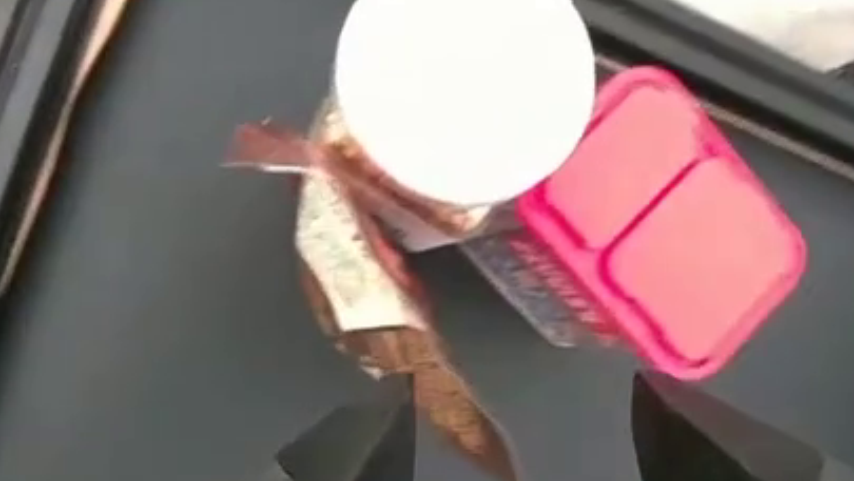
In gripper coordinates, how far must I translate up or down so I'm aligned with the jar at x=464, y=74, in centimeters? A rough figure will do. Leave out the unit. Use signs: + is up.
5

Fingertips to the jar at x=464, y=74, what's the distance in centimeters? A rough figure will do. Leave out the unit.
6

